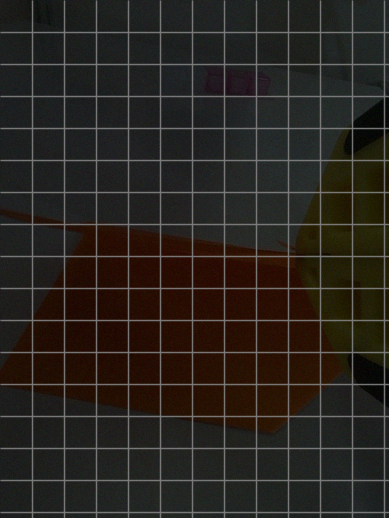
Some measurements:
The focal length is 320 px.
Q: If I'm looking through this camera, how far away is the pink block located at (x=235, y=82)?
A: 16 inches
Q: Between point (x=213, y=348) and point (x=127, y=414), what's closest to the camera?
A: point (x=127, y=414)
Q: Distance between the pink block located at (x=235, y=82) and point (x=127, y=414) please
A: 17 inches
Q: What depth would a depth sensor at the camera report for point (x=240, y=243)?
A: 7 inches
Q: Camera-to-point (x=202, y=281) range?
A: 6 inches
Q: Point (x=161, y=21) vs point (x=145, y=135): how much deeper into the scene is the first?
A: 15 inches
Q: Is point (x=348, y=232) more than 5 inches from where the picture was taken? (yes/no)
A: no
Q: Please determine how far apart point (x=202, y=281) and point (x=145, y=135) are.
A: 7 inches
